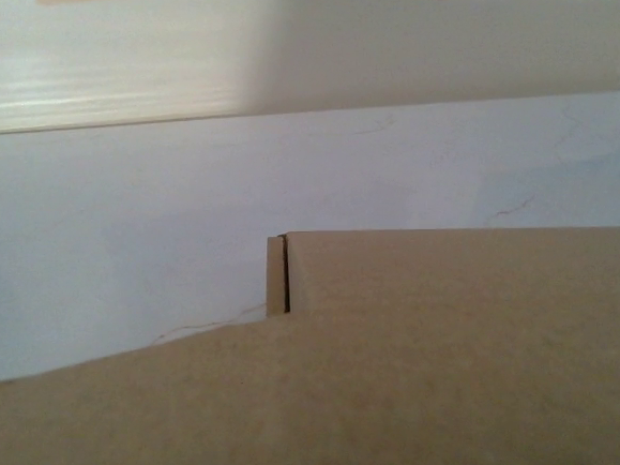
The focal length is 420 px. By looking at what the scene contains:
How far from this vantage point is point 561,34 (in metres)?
0.54

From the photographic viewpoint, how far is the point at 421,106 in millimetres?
502

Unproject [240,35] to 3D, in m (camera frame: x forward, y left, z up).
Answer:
(0.427, 0.071, 0.200)

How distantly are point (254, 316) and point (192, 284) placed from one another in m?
0.05

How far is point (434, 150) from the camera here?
0.41 metres

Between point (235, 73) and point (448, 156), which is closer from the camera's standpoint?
point (448, 156)

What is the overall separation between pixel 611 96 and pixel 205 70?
0.52m

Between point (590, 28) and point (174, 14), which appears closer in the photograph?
point (174, 14)

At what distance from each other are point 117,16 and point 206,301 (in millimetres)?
305

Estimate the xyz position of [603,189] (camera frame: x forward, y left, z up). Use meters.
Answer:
(0.359, -0.248, 0.037)

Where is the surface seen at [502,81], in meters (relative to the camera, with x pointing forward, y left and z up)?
(0.552, -0.251, 0.196)

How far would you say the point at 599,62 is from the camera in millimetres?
583

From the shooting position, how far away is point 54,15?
369 millimetres

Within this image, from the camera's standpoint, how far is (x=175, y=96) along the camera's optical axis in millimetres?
441

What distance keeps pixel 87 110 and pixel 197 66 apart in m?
0.12

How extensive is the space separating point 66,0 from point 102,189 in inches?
7.16

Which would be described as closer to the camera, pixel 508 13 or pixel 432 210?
pixel 432 210

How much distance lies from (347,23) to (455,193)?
23.3 centimetres

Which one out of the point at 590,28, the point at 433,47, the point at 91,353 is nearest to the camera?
the point at 91,353

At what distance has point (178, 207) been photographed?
314 millimetres

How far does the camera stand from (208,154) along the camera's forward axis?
1.257ft

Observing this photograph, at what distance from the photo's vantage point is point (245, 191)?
1.102 ft

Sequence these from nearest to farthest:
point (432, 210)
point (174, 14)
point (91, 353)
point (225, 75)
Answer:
point (91, 353) < point (432, 210) < point (174, 14) < point (225, 75)
